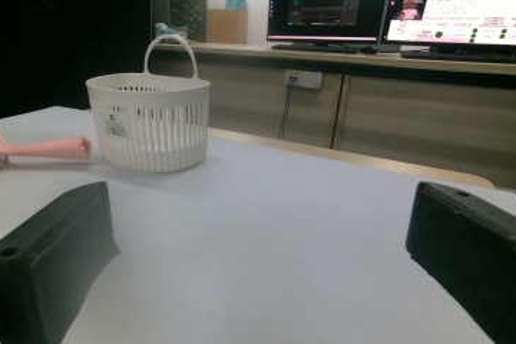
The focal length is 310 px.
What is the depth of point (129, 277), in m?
0.23
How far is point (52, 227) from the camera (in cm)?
6.3
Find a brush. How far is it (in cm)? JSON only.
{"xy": [6, 146], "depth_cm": 37.8}
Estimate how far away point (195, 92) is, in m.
0.36
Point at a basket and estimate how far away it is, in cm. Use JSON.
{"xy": [148, 122], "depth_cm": 34.8}
